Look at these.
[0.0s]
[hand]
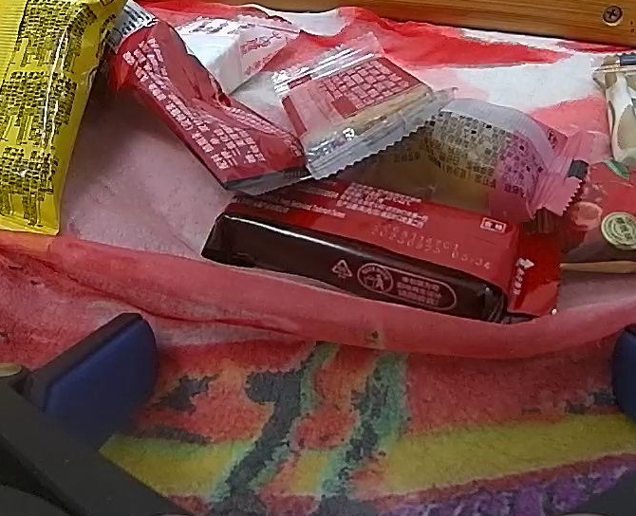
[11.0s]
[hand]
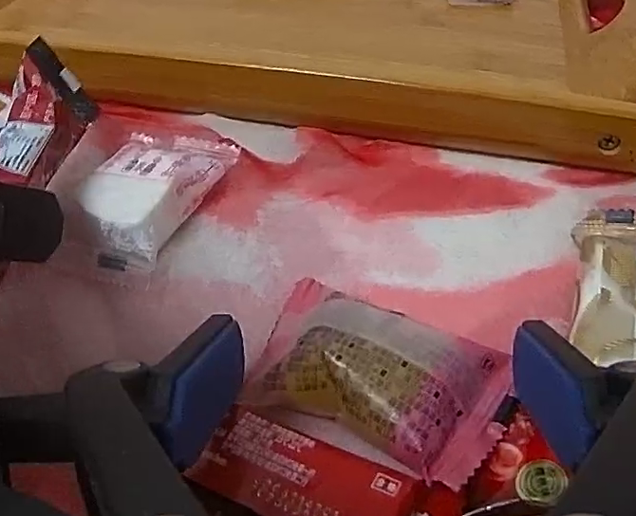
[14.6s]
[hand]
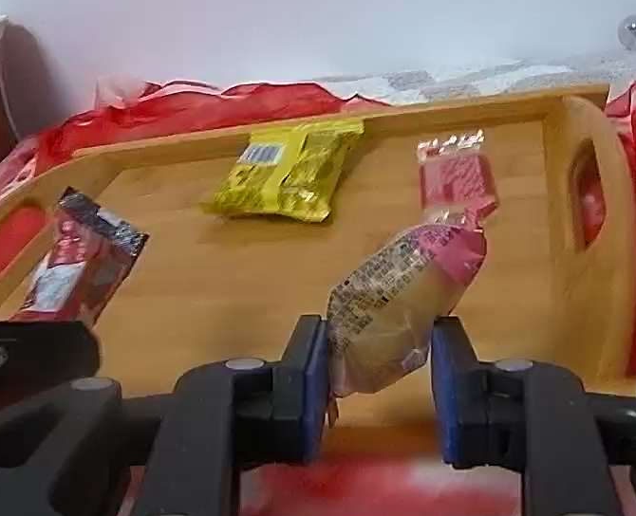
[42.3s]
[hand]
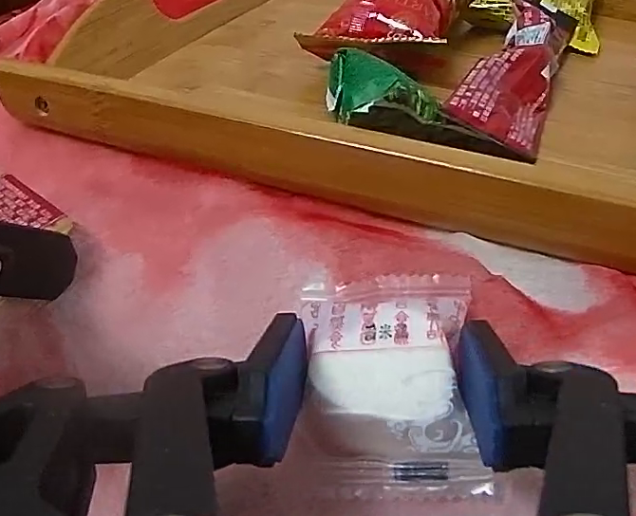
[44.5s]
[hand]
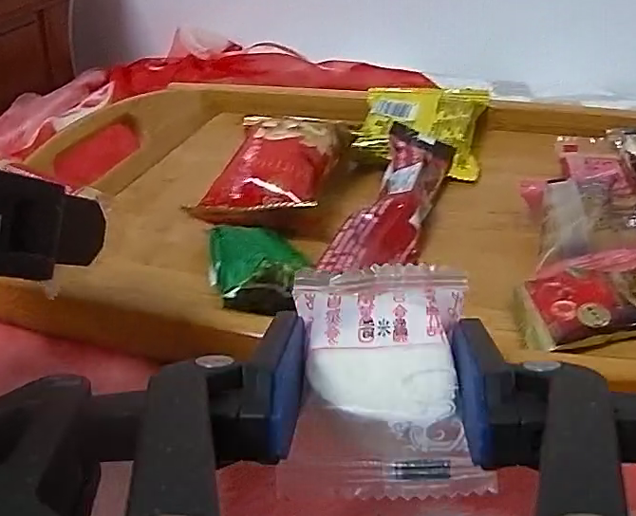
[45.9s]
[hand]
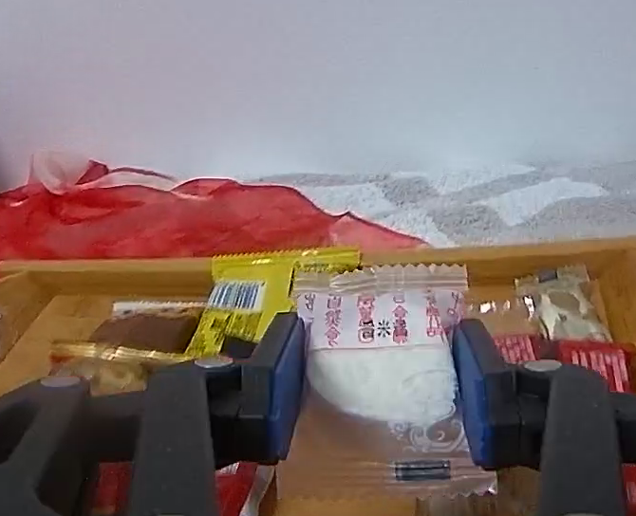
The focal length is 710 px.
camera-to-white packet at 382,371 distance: 13.1cm
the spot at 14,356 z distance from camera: 34.8cm
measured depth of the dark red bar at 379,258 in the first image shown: 15.6cm
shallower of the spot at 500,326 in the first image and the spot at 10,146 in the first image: the spot at 500,326 in the first image
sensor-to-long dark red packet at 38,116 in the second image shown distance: 20.1cm
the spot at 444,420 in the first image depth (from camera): 14.3cm
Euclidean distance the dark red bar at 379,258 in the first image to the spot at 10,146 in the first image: 10.4cm
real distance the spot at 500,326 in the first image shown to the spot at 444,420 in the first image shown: 2.3cm
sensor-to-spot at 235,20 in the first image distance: 23.3cm
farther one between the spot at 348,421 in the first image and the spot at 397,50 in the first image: the spot at 397,50 in the first image
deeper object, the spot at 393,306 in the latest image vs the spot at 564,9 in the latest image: the spot at 564,9 in the latest image
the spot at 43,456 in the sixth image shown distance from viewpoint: 7.4cm
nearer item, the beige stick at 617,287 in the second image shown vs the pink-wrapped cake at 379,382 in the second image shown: the pink-wrapped cake
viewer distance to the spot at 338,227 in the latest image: 43.1cm
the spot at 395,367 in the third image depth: 14.1cm
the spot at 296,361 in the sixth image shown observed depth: 12.5cm
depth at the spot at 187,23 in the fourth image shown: 33.2cm
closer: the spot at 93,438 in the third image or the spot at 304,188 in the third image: the spot at 93,438 in the third image
